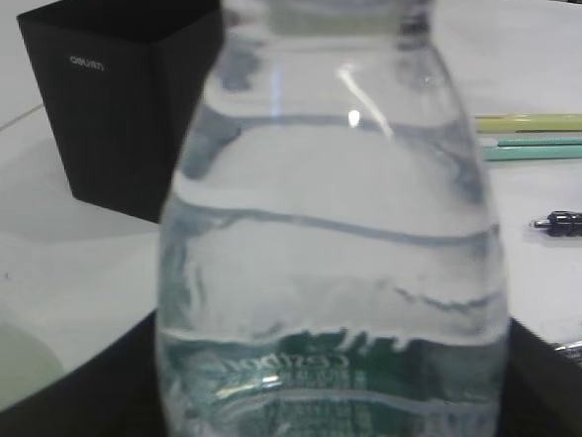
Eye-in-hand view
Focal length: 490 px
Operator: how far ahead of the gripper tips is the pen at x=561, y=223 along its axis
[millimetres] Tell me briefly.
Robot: The along-axis distance from the fingertips to the pen at x=561, y=223 works out to 136 mm.
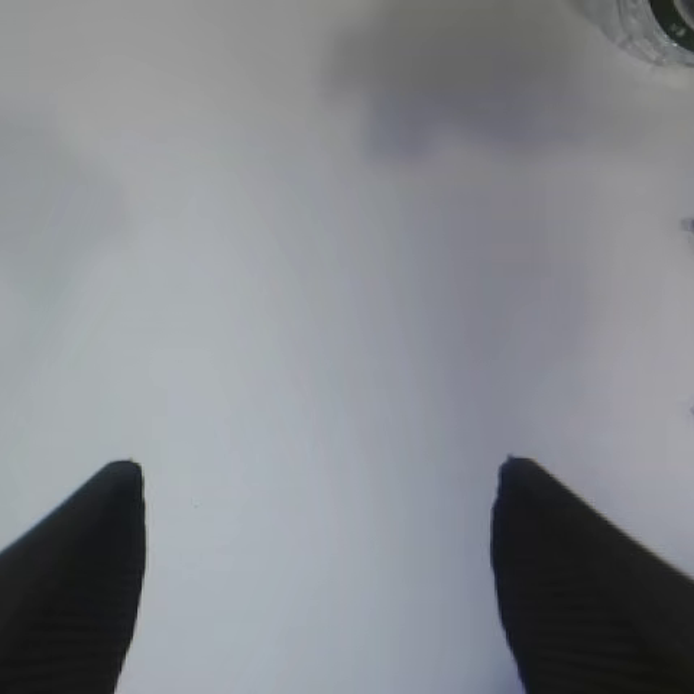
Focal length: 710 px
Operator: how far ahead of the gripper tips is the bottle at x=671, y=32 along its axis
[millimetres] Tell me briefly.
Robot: The along-axis distance from the fingertips to the bottle at x=671, y=32 works out to 185 mm.
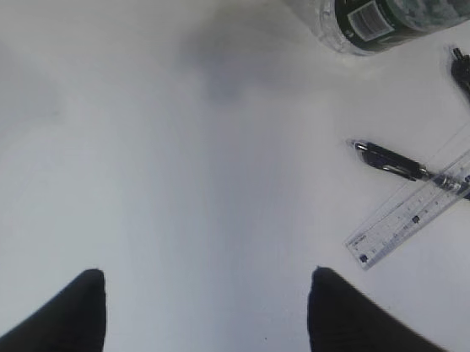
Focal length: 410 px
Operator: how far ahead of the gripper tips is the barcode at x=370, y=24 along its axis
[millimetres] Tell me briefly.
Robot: The along-axis distance from the fingertips to the barcode at x=370, y=24 works out to 167 mm.
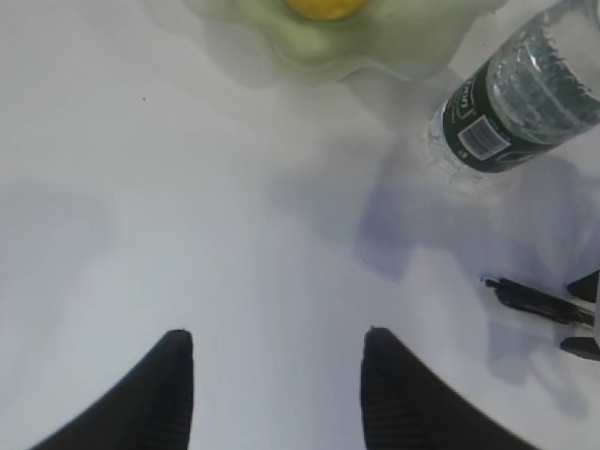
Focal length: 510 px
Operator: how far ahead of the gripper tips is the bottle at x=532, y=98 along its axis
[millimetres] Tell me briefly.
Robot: The along-axis distance from the fingertips to the bottle at x=532, y=98 works out to 144 mm.
